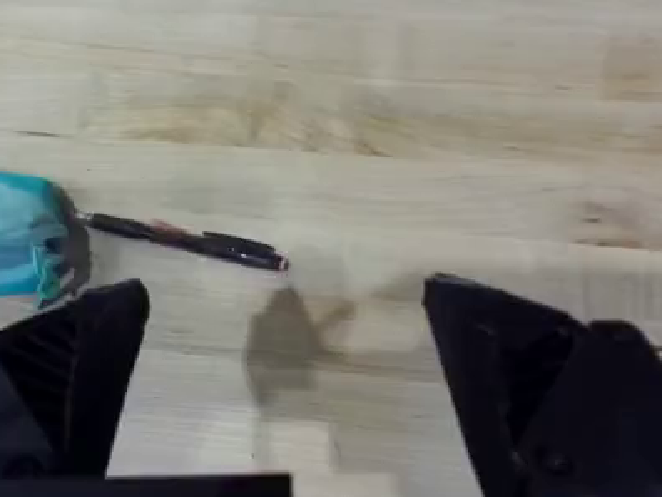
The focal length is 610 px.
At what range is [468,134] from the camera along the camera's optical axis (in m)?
0.39

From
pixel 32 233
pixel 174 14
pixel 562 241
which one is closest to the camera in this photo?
pixel 32 233

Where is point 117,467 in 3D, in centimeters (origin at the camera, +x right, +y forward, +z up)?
(-13.3, 37.3, -13.7)

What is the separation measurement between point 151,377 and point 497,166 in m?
0.25

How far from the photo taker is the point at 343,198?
15.28 inches

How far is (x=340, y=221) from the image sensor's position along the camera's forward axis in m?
0.39

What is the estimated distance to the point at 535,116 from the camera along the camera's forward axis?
0.39 m

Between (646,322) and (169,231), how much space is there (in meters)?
0.29

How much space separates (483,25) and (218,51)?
0.17 m

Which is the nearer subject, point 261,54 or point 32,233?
point 32,233

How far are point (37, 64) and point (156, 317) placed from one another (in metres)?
0.20

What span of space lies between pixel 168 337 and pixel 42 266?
0.09 metres

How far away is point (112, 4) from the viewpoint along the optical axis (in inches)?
16.15

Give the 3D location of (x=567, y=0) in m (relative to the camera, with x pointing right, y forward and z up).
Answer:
(0.148, 0.397, 0.156)

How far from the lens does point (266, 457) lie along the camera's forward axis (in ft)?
1.22

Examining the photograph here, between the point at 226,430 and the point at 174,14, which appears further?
the point at 174,14

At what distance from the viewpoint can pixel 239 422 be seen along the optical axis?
14.71 inches

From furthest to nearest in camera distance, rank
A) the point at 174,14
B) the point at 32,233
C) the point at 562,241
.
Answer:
1. the point at 174,14
2. the point at 562,241
3. the point at 32,233

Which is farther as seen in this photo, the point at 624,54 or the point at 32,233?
the point at 624,54

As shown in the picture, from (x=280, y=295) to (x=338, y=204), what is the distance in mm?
68

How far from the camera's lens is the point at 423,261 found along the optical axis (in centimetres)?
38.1

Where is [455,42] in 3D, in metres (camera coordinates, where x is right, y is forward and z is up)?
(0.078, 0.397, 0.131)

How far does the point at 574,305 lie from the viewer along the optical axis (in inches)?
14.77
